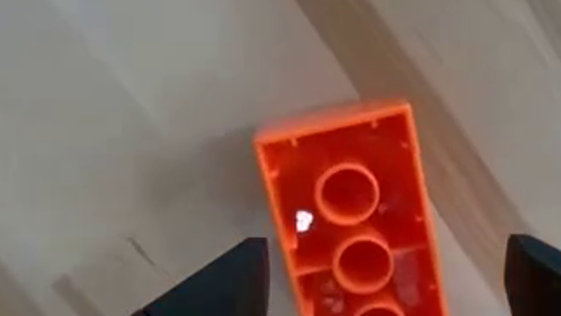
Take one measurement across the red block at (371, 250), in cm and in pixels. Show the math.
Actual span ≈ 3.1 cm
Edge pixels: (288, 269), (432, 237)
Apparent span = sqrt((432 - 288)^2 + (269 - 237)^2) = 148 px
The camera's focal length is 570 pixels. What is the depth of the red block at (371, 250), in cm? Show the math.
Depth = focal length * actual span / apparent span = 570 * 3.1 / 148 = 11.9 cm
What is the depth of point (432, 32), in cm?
13.4
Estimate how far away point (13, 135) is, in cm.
13.4
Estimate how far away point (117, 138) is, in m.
0.136
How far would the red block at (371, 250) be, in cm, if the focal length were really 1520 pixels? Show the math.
Depth = focal length * actual span / apparent span = 1520 * 3.1 / 148 = 31.8 cm
